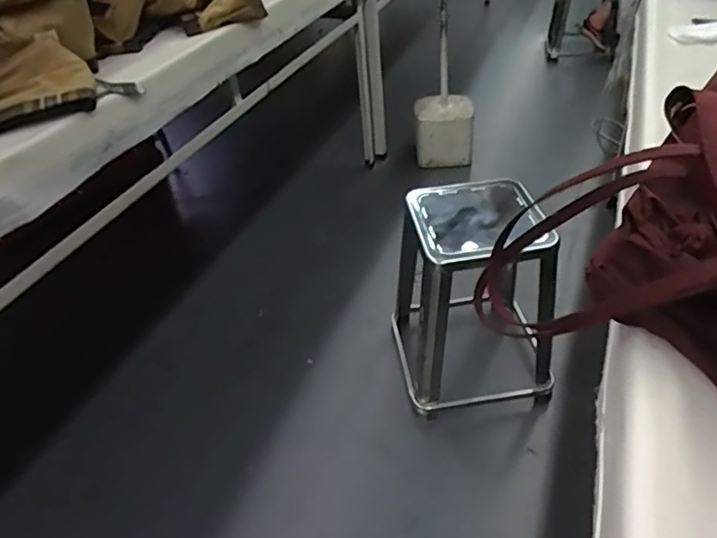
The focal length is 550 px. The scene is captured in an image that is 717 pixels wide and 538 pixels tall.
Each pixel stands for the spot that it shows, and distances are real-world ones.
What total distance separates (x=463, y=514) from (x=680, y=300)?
34.55 inches

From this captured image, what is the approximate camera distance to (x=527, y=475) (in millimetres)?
1203

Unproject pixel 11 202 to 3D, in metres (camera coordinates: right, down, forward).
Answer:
(-0.485, -0.093, 0.789)

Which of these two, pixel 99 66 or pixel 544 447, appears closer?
pixel 99 66

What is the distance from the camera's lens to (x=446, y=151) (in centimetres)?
205.0

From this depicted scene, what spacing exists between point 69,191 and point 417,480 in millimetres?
919

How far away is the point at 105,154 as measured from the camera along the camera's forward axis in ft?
3.067

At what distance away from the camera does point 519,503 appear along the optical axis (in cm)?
116.9

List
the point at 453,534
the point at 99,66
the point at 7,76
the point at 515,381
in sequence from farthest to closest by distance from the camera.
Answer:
the point at 515,381 > the point at 453,534 > the point at 99,66 > the point at 7,76

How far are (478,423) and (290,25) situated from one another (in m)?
1.098

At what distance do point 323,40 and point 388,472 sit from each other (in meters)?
1.210

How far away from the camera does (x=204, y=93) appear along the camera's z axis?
114.4cm

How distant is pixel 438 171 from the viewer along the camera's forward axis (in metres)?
2.152

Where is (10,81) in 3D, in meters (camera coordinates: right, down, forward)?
(-0.550, -0.297, 0.892)

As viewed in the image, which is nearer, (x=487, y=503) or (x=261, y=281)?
(x=487, y=503)

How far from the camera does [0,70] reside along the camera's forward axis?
0.897 metres

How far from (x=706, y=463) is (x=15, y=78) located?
3.426ft

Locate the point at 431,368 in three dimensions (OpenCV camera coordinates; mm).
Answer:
(171, 231, 1267)

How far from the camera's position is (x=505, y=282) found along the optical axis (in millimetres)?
1155

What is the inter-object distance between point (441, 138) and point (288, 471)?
1.344 metres

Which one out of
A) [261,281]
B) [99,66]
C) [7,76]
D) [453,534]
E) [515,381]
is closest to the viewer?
[7,76]

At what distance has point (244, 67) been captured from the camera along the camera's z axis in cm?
125.6

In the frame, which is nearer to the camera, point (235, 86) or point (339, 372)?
point (235, 86)
